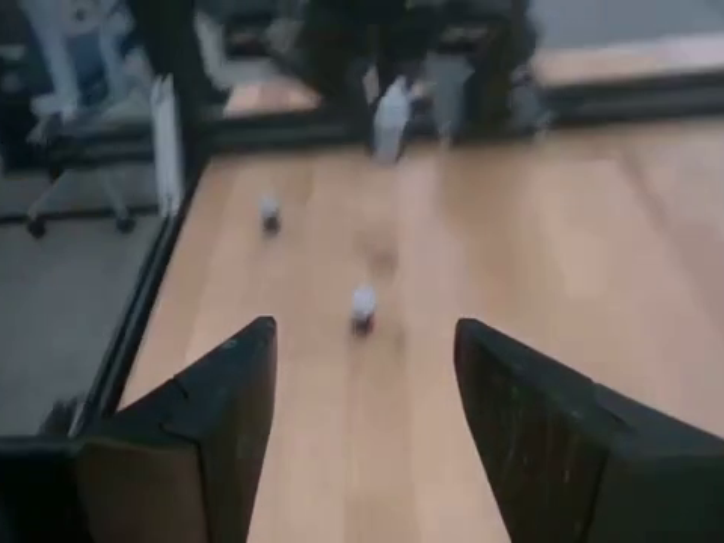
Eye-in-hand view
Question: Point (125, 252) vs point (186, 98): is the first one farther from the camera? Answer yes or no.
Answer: yes

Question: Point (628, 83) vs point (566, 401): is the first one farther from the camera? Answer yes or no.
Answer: yes

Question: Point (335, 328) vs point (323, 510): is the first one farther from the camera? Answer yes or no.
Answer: yes

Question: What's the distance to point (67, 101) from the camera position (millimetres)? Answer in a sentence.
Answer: The camera is 1476 mm from point (67, 101).

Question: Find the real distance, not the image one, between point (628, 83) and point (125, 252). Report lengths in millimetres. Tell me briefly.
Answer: 1659 mm

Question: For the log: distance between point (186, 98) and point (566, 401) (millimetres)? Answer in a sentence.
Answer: That's roughly 586 mm.

